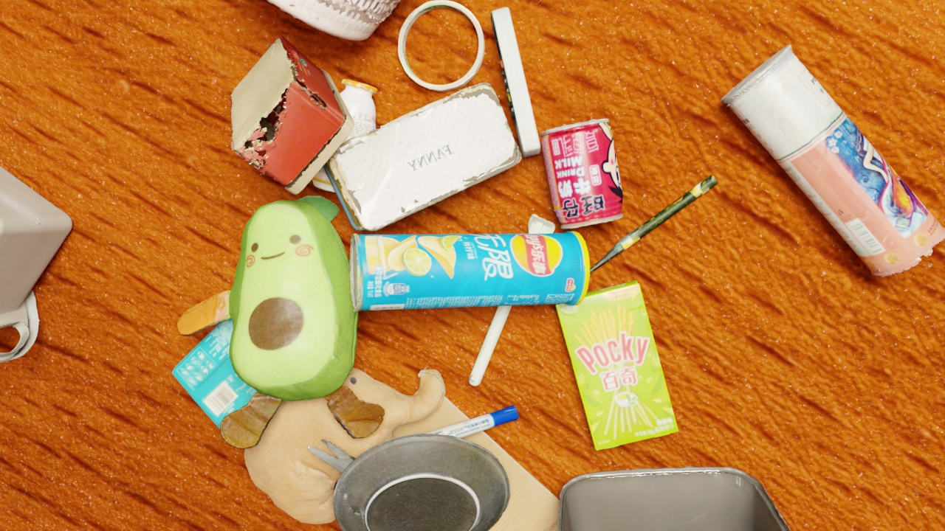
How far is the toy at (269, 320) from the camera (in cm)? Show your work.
Endpoints: (259, 208), (259, 440)
Physical size ≈ 22.2 cm
Size in the image = 440 − 208 = 232 px
Focal length ≈ 680 px
Depth = focal length × physical size / size in the image = 680 × 22.2 / 232 = 65.1 cm
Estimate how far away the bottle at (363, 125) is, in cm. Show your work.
Endpoints: (364, 83), (331, 192)
Physical size ≈ 11.2 cm
Size in the image = √((364 − 331)² + (192 − 83)²) = 114 px
Depth = focal length × physical size / size in the image = 680 × 11.2 / 114 = 66.8 cm
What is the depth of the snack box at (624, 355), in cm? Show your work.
Endpoints: (596, 291), (636, 442)
Physical size ≈ 15.7 cm
Size in the image = √((636 − 596)² + (442 − 291)²) = 156 px
Depth = focal length × physical size / size in the image = 680 × 15.7 / 156 = 68.4 cm
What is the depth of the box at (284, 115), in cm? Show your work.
Endpoints: (324, 71), (248, 162)
Physical size ≈ 10.8 cm
Size in the image = √((324 − 248)² + (162 − 71)²) = 119 px
Depth = focal length × physical size / size in the image = 680 × 10.8 / 119 = 61.7 cm
